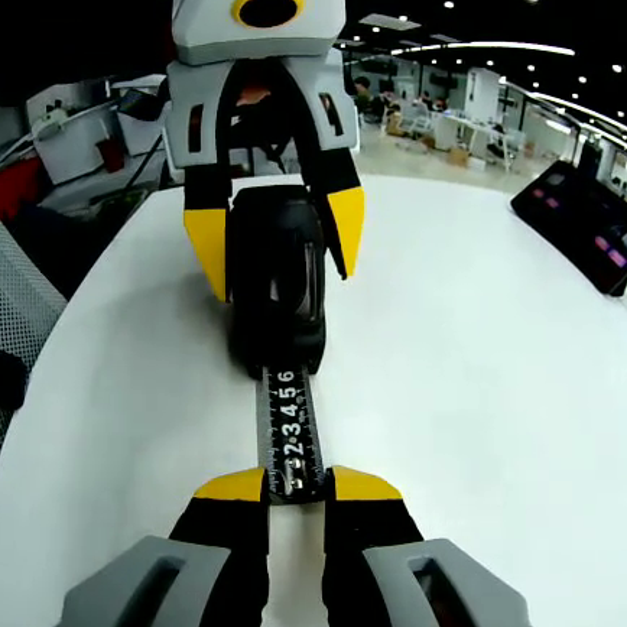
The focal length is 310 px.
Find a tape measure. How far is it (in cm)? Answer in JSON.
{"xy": [292, 461], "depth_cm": 12.1}
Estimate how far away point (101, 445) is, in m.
0.130
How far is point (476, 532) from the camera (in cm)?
9.6
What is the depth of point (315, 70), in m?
0.117
